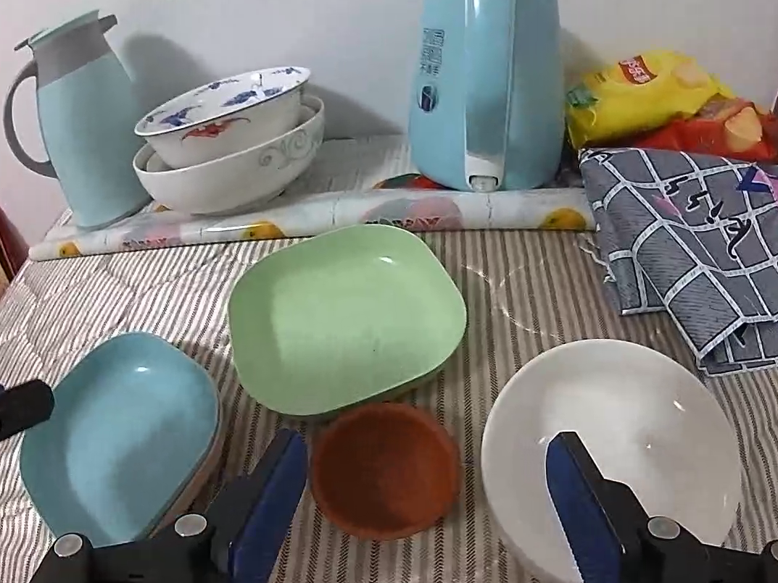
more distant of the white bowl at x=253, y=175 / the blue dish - The white bowl
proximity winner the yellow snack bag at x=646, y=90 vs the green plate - The green plate
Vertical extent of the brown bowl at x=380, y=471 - 2.6 cm
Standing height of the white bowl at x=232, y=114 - 11.1 cm
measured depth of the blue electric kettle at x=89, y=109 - 31.4 cm
